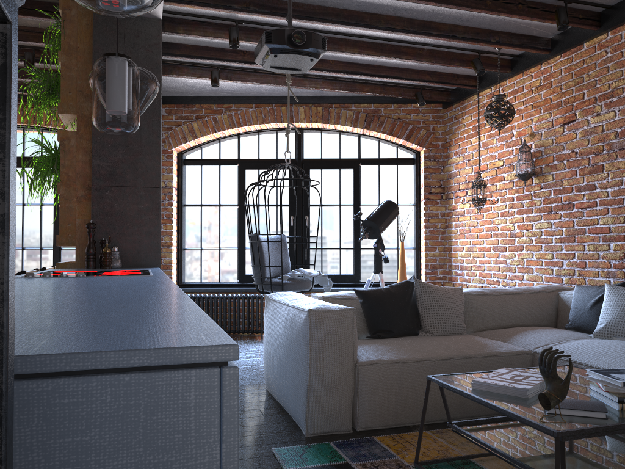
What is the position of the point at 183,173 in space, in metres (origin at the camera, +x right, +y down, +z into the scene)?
(-1.55, -0.77, 6.48)

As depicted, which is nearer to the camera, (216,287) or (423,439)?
(423,439)

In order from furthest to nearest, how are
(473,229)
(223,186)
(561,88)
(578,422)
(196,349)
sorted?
(223,186), (473,229), (561,88), (578,422), (196,349)

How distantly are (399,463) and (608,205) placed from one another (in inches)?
108

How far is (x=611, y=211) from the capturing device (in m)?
4.00

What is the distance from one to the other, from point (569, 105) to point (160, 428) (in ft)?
15.2

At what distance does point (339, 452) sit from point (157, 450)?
7.00 feet

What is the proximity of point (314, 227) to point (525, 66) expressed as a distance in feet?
129

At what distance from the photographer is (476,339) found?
11.0ft

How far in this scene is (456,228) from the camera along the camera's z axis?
6.00 meters

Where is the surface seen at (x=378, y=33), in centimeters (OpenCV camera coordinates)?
(54, -168, 445)

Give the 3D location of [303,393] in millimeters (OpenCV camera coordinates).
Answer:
(-49, 798, 2776)

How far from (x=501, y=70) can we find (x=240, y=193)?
317cm

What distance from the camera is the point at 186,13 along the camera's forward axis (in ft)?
13.3

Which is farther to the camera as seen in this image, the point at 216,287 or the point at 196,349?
the point at 216,287

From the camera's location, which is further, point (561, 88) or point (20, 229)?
point (20, 229)

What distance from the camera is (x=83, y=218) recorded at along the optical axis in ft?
11.2

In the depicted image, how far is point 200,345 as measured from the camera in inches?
22.2

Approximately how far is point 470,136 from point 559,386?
445cm

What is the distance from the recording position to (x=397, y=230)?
6482 millimetres

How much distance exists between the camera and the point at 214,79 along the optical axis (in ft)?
16.9

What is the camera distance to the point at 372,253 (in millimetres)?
43776

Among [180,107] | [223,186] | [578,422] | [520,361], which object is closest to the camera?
[578,422]
